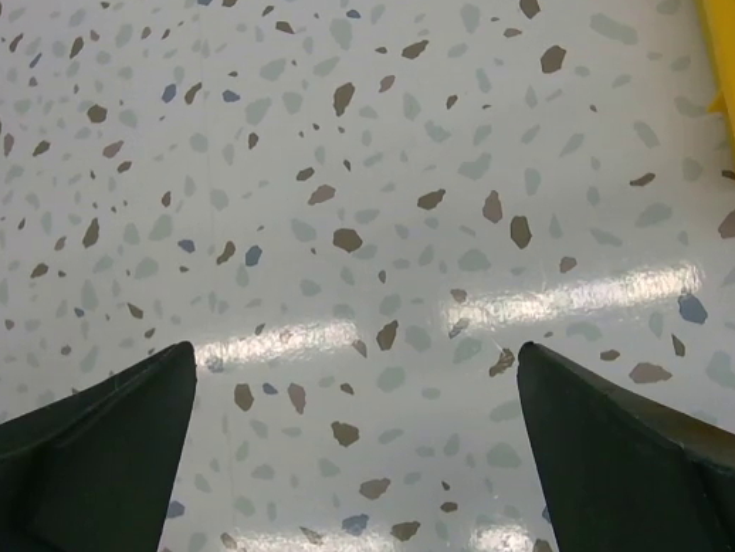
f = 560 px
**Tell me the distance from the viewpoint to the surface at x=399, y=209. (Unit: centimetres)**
That's 37.1 centimetres.

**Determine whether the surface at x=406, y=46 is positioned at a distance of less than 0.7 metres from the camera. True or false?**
true

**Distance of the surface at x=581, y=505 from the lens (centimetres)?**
10.7 centimetres from the camera.

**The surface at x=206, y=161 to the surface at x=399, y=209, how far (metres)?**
Just about 0.157 metres.

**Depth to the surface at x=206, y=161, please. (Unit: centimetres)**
About 42.2 centimetres from the camera.

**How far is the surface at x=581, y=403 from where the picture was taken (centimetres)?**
That's 10.8 centimetres.

